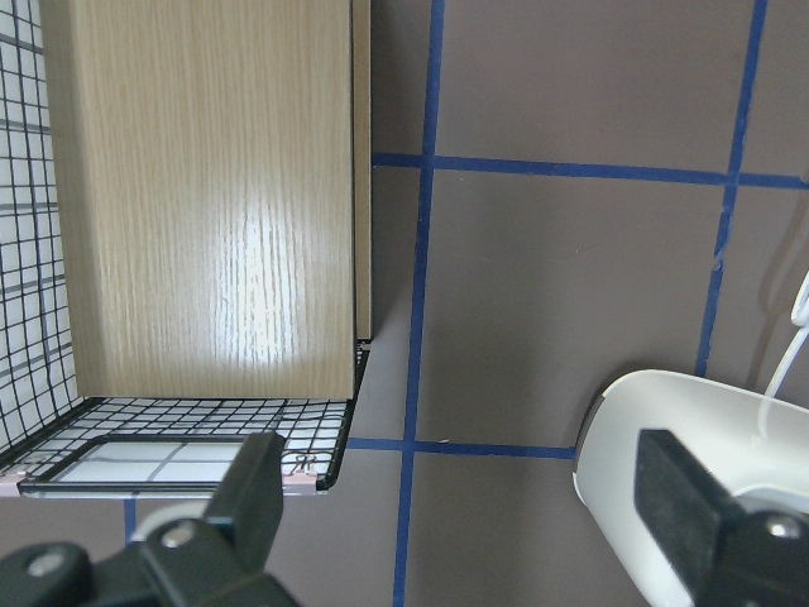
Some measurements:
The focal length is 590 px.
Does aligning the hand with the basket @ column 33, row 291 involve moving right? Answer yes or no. no
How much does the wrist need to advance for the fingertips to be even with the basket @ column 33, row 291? It's 0.196 metres.
